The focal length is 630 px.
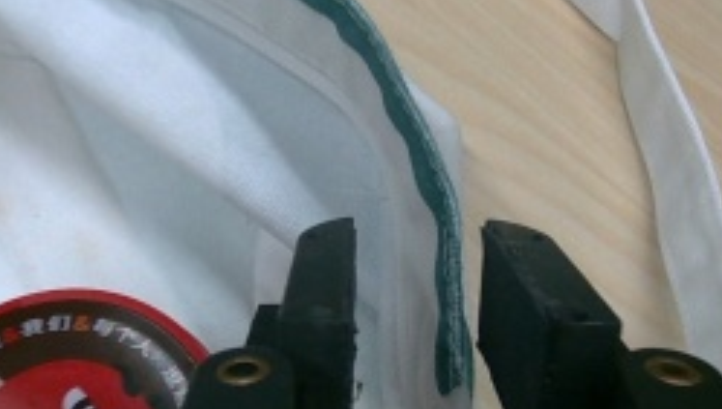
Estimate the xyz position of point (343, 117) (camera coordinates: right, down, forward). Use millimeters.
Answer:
(-4, -20, 150)

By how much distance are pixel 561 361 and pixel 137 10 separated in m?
0.14

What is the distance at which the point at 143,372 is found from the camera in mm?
115

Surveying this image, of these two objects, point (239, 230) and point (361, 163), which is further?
point (239, 230)

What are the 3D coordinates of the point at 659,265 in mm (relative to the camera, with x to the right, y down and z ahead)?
(101, 21, 212)

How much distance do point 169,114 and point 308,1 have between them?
0.06 m

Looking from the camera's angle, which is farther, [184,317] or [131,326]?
[184,317]

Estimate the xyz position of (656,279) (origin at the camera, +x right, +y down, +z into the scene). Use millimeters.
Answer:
(100, 25, 210)

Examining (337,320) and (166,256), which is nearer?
(337,320)

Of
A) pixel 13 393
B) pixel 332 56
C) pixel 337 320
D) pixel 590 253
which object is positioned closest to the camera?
pixel 337 320

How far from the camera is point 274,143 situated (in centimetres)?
16.2

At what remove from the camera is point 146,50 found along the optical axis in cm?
16.6

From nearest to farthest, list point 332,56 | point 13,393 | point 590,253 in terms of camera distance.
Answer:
point 13,393 < point 332,56 < point 590,253

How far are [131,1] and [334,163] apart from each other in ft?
0.23

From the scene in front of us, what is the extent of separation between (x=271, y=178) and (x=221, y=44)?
3.6 cm

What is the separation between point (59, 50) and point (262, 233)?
0.250 feet

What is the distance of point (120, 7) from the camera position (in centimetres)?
16.8

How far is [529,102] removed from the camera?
234 millimetres

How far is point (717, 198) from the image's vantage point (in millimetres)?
204

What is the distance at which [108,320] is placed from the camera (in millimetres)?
119

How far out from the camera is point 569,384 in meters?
0.07

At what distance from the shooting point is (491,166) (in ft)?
0.73

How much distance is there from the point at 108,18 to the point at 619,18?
18.5 centimetres
